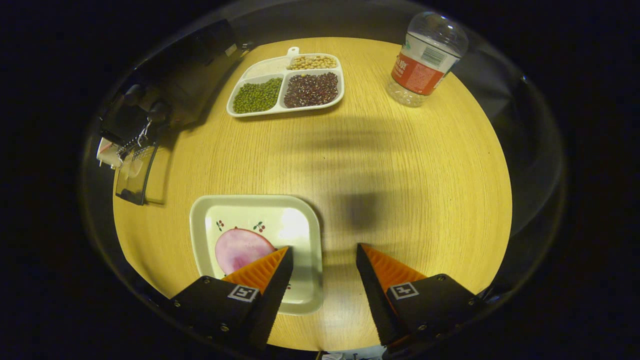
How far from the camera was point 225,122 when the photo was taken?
177mm

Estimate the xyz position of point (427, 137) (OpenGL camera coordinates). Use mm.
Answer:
(131, 65, -159)

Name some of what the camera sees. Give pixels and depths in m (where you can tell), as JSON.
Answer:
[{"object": "water bottle", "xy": [425, 60]}, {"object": "round pink slice", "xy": [239, 247], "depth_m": 0.136}, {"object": "square plate", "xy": [300, 220], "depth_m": 0.146}, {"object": "wooden table", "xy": [399, 190], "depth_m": 0.149}]

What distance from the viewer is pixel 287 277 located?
0.117 metres

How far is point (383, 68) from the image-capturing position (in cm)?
18.9

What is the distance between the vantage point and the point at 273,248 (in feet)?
0.462

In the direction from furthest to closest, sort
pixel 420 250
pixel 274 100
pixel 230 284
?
pixel 274 100 → pixel 420 250 → pixel 230 284

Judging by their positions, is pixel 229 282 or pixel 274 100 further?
pixel 274 100

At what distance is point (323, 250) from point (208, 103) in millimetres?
307

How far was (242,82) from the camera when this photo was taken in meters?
0.175

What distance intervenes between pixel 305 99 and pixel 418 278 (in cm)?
21.6

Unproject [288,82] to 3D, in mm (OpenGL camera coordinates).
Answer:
(-44, 152, -168)

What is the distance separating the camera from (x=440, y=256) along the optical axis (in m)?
0.129

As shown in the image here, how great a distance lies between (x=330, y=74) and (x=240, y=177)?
18.7 centimetres

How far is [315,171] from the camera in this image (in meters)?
0.156

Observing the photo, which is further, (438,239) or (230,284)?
(438,239)

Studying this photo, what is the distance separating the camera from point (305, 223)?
145mm

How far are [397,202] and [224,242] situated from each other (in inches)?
7.35
